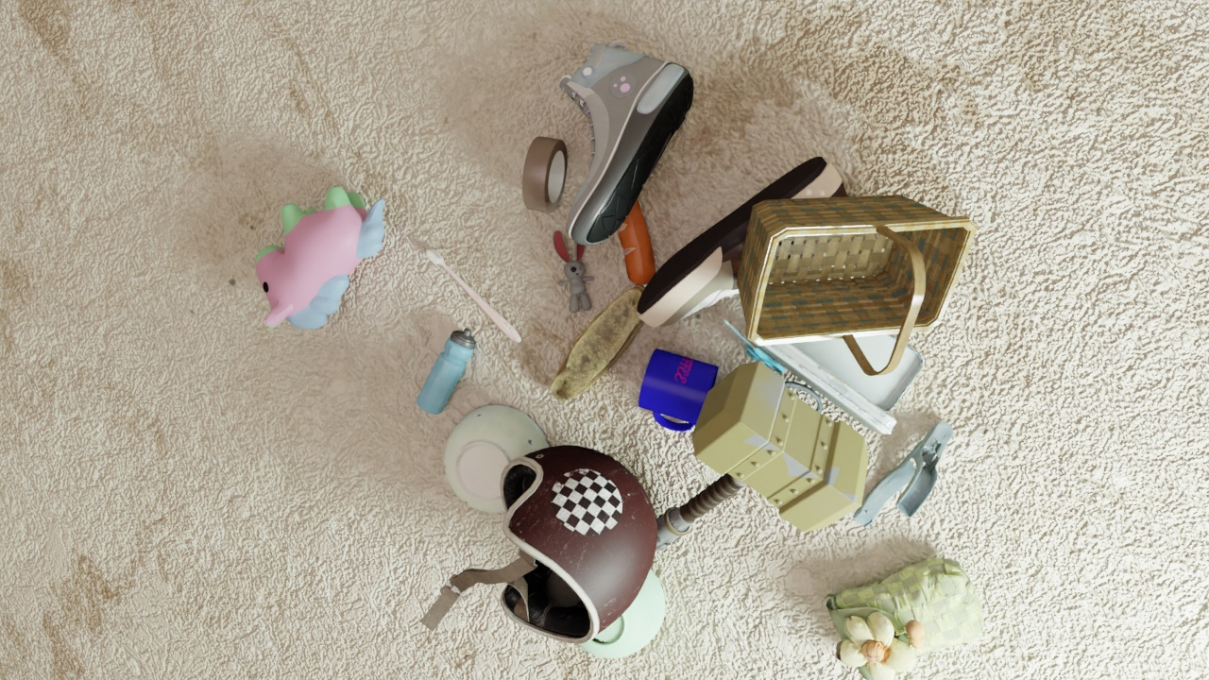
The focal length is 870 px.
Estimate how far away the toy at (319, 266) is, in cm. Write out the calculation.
Edge pixels: (342, 186), (271, 327)
True span across the line of sight ≈ 21.8 cm
Span in the image = √((342 − 271)² + (327 − 186)²) = 158 px
Depth = focal length × true span ÷ span in the image = 870 × 21.8 ÷ 158 = 120.0 cm
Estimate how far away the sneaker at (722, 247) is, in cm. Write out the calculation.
Edge pixels: (641, 321), (839, 173)
True span across the line of sight ≈ 30.6 cm
Span in the image = √((839 − 641)² + (321 − 173)²) = 247 px
Depth = focal length × true span ÷ span in the image = 870 × 30.6 ÷ 247 = 107.8 cm
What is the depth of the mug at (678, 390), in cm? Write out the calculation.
Edge pixels: (686, 356), (664, 427)
True span across the line of sight ≈ 9.7 cm
Span in the image = √((686 − 664)² + (427 − 356)²) = 74 px
Depth = focal length × true span ÷ span in the image = 870 × 9.7 ÷ 74 = 114.0 cm
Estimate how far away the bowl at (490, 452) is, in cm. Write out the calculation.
Edge pixels: (522, 411), (461, 499)
True span across the line of sight ≈ 14.8 cm
Span in the image = √((522 − 461)² + (499 − 411)²) = 107 px
Depth = focal length × true span ÷ span in the image = 870 × 14.8 ÷ 107 = 120.3 cm
